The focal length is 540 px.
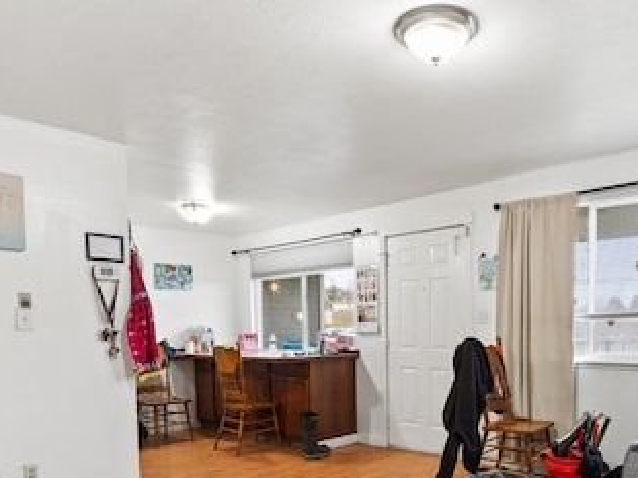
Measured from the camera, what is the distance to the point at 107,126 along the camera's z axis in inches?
142

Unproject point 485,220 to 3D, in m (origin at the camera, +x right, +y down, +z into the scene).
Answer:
(1.47, -0.15, 4.53)

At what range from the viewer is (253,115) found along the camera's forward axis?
332 cm

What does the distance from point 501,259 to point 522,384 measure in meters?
1.02

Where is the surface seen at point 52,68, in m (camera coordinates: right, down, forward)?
(-1.20, -0.77, 2.86)

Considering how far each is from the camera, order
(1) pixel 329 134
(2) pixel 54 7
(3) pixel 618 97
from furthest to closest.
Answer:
(1) pixel 329 134
(3) pixel 618 97
(2) pixel 54 7

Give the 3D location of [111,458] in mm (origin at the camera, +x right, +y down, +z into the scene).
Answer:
(-1308, 1450, 3653)

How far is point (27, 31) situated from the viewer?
2535 millimetres

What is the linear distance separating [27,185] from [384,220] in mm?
3018

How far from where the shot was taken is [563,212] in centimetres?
388

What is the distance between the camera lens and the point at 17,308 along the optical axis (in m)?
3.46

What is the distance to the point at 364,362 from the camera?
550 centimetres

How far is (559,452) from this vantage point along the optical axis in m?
3.06

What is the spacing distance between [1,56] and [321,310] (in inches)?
170

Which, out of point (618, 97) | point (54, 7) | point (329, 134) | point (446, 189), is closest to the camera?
point (54, 7)

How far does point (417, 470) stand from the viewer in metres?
4.15

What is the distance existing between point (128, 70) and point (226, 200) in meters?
2.60

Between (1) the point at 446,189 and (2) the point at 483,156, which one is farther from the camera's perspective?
(1) the point at 446,189

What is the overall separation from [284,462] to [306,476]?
557 millimetres

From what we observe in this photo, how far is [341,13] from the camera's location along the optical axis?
220 cm

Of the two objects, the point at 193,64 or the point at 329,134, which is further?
the point at 329,134

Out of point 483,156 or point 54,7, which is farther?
point 483,156

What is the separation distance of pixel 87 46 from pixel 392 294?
11.3 ft
